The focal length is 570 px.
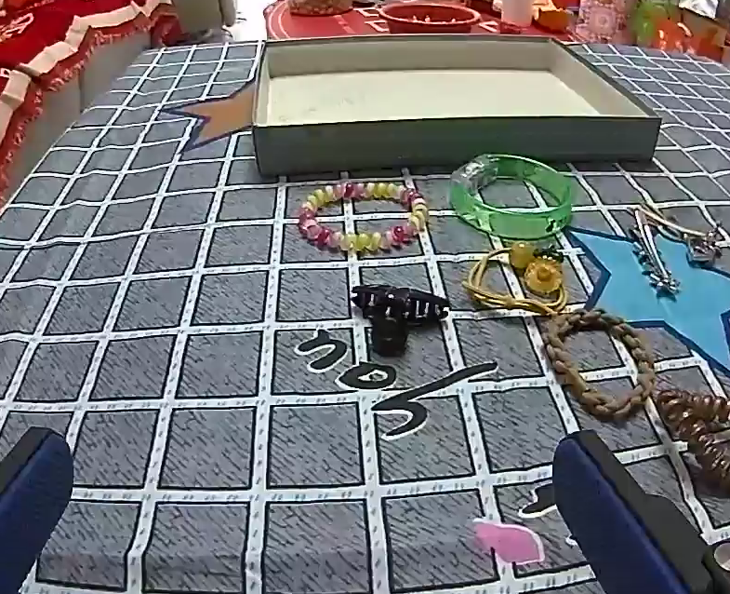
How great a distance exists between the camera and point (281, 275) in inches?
11.08

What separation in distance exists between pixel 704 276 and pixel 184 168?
335mm

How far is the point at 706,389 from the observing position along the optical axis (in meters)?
0.219

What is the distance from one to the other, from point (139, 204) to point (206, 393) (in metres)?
0.170

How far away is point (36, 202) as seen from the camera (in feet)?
1.126

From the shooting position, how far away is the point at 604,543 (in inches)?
3.41

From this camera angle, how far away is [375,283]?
27.6 centimetres

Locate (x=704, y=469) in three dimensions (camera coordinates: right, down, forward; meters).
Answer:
(0.131, 0.067, 0.186)

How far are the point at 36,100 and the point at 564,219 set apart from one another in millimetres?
1212

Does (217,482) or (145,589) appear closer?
(145,589)

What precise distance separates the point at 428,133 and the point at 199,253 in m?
0.161

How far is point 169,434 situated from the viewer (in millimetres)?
206

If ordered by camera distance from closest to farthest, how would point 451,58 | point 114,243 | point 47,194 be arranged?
point 114,243, point 47,194, point 451,58

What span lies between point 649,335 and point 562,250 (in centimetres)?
7.2

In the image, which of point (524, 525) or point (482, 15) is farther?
point (482, 15)

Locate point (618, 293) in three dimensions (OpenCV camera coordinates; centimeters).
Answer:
(12.8, 0.0, 27.0)

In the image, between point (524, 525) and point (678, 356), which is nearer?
point (524, 525)

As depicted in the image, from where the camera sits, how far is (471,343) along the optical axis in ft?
0.802

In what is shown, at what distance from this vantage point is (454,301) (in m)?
0.266

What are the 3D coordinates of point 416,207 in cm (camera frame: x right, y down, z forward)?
(2.9, -4.9, 31.5)

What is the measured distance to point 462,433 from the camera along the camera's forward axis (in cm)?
20.8

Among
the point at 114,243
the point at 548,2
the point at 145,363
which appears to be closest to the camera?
the point at 145,363

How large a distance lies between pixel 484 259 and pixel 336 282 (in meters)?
0.076
